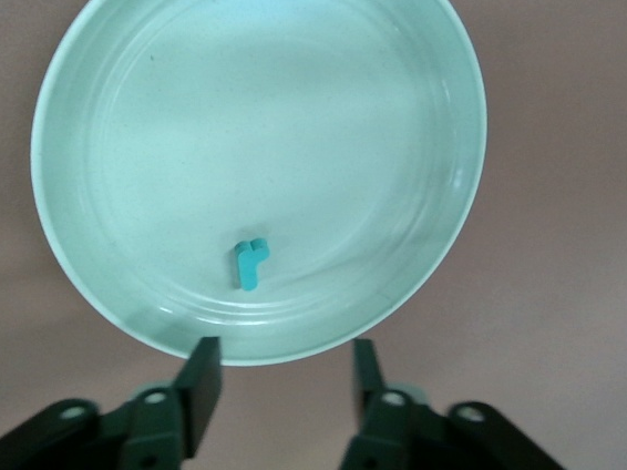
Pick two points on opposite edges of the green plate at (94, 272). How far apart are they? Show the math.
Physical size: about 19.7 cm
Opposite edges: (31, 152), (484, 152)
Size in the image = 484 - 31 = 453 px
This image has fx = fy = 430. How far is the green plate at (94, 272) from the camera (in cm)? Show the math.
Depth = focal length * physical size / size in the image = 430 * 19.7 / 453 = 18.7 cm
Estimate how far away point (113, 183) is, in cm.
17.9
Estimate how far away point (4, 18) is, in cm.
15.3
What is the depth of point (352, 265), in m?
0.240
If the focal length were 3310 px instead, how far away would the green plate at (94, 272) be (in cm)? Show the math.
Depth = focal length * physical size / size in the image = 3310 * 19.7 / 453 = 143.9 cm
